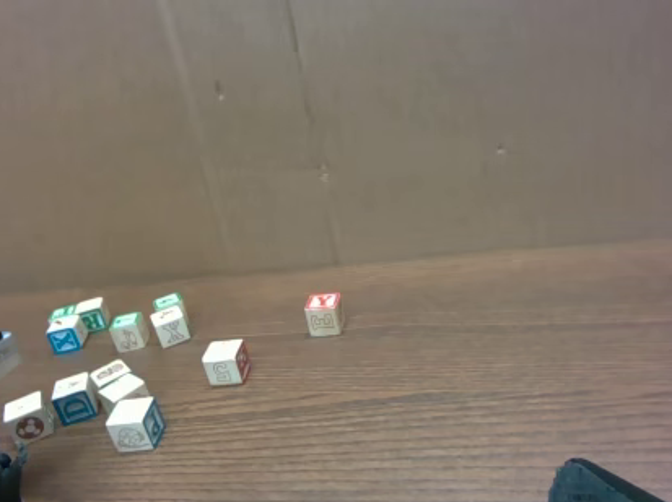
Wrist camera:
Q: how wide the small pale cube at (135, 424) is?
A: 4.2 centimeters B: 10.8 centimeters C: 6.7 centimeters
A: A
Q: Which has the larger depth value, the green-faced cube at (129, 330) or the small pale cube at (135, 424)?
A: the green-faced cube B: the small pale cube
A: A
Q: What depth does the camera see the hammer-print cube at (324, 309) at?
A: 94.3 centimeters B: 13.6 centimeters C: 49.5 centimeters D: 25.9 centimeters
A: C
